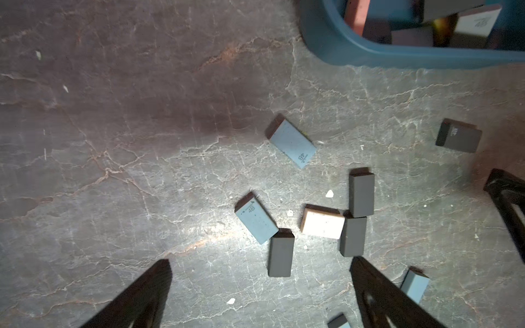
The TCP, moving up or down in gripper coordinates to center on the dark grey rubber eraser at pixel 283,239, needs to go 6.9 cm down.
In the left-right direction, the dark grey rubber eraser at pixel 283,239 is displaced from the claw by 2.4 cm to the right.
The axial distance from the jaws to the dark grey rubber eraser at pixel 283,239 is 7.8 cm.
